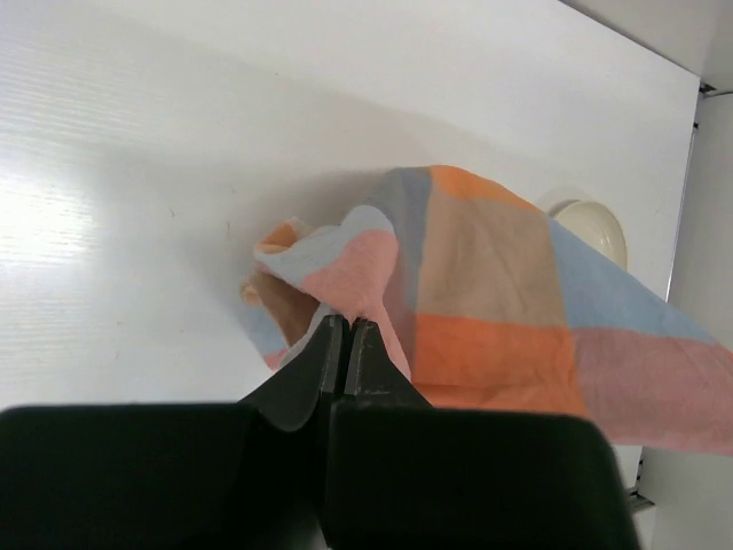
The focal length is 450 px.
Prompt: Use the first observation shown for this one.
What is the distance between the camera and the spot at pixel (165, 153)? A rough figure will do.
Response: roughly 35 cm

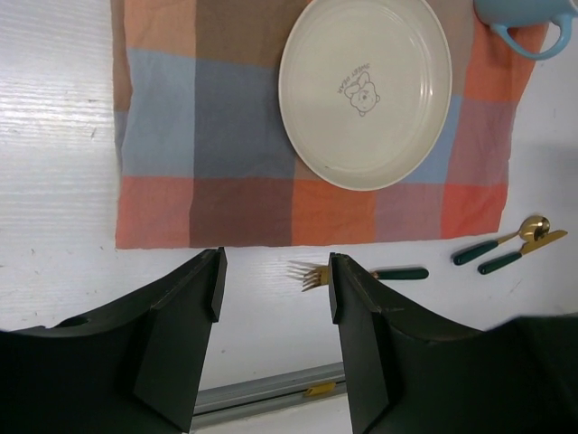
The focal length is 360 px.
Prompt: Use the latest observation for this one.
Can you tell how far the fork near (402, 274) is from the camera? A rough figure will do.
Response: roughly 45 cm

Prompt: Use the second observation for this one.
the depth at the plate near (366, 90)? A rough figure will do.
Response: roughly 36 cm

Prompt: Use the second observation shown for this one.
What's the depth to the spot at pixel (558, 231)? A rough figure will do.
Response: roughly 56 cm

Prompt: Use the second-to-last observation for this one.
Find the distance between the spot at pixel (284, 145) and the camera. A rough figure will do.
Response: roughly 39 cm

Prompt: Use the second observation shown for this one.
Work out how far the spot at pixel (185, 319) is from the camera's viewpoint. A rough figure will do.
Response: roughly 11 cm

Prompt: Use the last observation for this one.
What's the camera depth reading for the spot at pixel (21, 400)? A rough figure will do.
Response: roughly 5 cm

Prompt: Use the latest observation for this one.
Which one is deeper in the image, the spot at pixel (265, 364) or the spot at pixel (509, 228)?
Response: the spot at pixel (509, 228)

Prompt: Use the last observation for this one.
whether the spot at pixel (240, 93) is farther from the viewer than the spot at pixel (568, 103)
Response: no

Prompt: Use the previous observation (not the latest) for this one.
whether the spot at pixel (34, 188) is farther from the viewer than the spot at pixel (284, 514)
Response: yes

